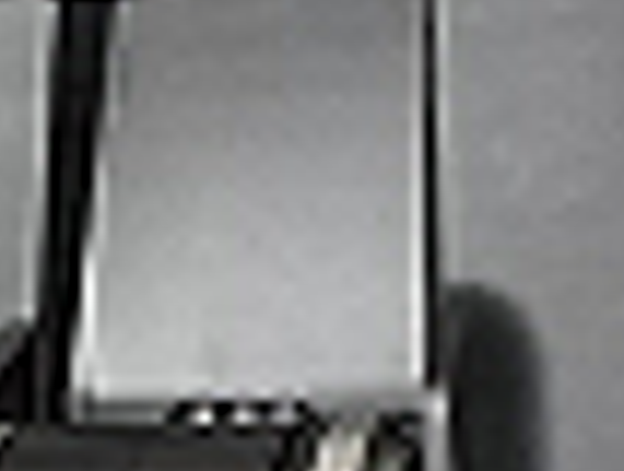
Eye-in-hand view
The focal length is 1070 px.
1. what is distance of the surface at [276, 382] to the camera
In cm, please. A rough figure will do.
48
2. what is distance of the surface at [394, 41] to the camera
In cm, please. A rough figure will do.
52
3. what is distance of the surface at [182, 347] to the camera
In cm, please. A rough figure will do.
51
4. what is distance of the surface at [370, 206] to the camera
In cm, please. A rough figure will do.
49
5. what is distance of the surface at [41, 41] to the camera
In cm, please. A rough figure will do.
55
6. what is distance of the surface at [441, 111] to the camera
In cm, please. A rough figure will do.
45
